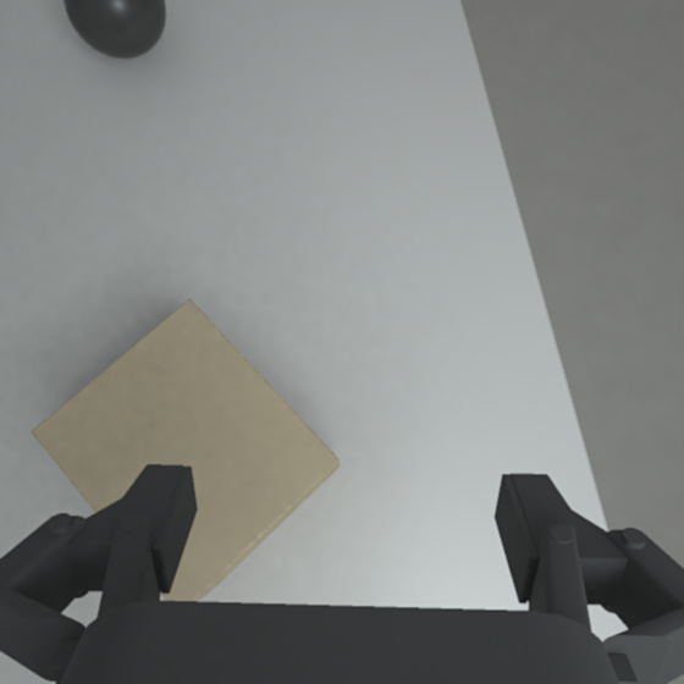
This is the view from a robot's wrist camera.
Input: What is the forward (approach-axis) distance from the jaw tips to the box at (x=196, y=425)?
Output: 4.8 inches in the pointing direction.
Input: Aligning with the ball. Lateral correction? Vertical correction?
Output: 6.1 inches left and 4.2 inches up to line up with the ball.
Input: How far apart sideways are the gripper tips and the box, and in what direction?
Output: Close to 3.0 inches left.
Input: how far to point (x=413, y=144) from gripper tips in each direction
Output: 1.7 inches right, 1.2 inches up and 12.6 inches forward.
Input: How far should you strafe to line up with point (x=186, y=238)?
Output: My estimate is 4.4 inches left.
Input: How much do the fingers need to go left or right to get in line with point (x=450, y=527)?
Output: 2.4 inches right, more or less.
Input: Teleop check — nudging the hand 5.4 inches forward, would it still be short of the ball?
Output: yes
